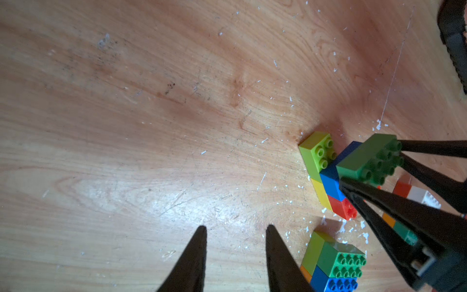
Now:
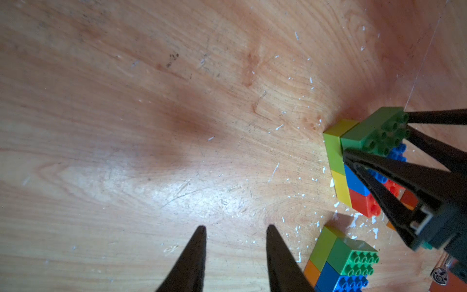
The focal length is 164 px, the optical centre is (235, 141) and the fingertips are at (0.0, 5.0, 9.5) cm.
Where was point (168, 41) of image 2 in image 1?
[166, 74]
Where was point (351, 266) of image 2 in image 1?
[339, 268]
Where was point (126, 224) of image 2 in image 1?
[129, 231]
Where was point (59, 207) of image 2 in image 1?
[71, 216]
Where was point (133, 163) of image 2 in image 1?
[136, 176]
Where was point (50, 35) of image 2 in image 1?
[72, 75]
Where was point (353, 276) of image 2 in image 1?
[342, 278]
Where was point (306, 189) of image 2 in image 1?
[294, 195]
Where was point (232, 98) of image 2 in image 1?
[221, 117]
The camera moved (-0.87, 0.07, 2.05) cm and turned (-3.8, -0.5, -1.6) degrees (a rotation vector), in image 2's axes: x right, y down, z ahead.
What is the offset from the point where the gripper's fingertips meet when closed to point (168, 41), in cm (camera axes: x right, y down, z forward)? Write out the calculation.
Match in image 1: (166, 74)
Lens distortion: small
Corrected for the turn = (166, 74) rotated by (3.8, 0.5, 1.6) degrees = (168, 59)
Disparity in y = 59 − 41 = 18 px
Pixels from centre = 59 − 141 = -82 px
Depth = (focal length × move down − pixels from centre × move ahead) / disparity = (164 × 0.07 − (-82) × 2.05) / 18 = (11.48 − (-168.1)) / 18 = 179.58 / 18 = 10.0 cm
Right of the camera ≈ -4.1 cm
Down from the camera ≈ -5.7 cm
From the fingertips = (right, down, depth) − fingertips = (-4.1, -5.7, 10.0) − (0.0, 5.0, 9.5) = (-4.1, -10.7, 0.5) cm
Between the fingers? no
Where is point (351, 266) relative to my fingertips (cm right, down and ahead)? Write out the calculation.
Match in image 1: (339, 268)
Lens distortion: small
Corrected for the turn = (339, 268) rotated by (3.8, 0.5, 1.6) degrees = (333, 255)
Disparity in x = 333 − 351 = -18 px
Pixels from centre = 333 − 235 = 98 px
Depth = (focal length × move right − pixels from centre × move ahead) / disparity = (164 × (-0.87) − 98 × 2.05) / (-18) = (-142.68 − 200.9) / (-18) = -343.58 / (-18) = 19.1 cm
Right of the camera ≈ 13.5 cm
Down from the camera ≈ 13.6 cm
From the fingertips = (right, down, depth) − fingertips = (13.5, 13.6, 19.1) − (0.0, 5.0, 9.5) = (13.5, 8.6, 9.6) cm
Between the fingers? no
